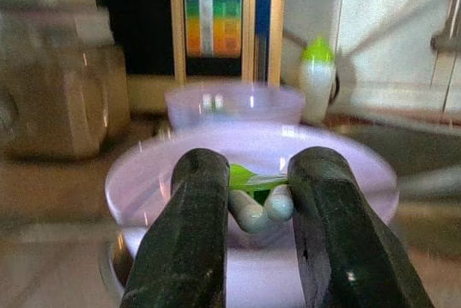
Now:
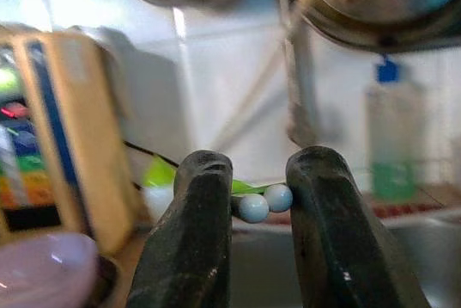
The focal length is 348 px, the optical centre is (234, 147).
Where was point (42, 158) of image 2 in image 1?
[239, 7]
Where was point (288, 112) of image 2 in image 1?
[441, 20]
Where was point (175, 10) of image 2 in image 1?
out of view
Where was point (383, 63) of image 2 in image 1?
out of view
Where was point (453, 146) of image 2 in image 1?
out of view
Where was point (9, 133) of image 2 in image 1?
out of view
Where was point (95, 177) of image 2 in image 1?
[278, 38]
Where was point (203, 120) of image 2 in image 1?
[352, 15]
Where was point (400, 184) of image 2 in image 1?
out of view
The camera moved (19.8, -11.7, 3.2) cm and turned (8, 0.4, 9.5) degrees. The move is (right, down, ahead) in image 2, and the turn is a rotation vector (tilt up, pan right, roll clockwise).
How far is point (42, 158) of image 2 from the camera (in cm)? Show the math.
Match in image 1: (239, 7)
Lens distortion: small
With the camera's turn undone = (239, 7) rotated by (-8, -0.4, -9.5) degrees = (218, 62)
Disparity in x = 218 − 42 = 176 px
Pixels from centre = 218 − 234 = -16 px
Depth = (focal length × move right − pixels from centre × move ahead) / disparity = (348 × 19.8 − (-16) × 3.2) / 176 = (6890.4 − (-51.2)) / 176 = 6941.6 / 176 = 39.4 cm
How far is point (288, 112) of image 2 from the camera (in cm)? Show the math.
Match in image 1: (441, 20)
Lens distortion: small
With the camera's turn undone = (441, 20) rotated by (-8, -0.4, -9.5) degrees = (410, 43)
Disparity in x = 410 − 288 = 122 px
Pixels from centre = 410 − 234 = 176 px
Depth = (focal length × move right − pixels from centre × move ahead) / disparity = (348 × 19.8 − 176 × 3.2) / 122 = (6890.4 − 563.2) / 122 = 6327.2 / 122 = 51.9 cm
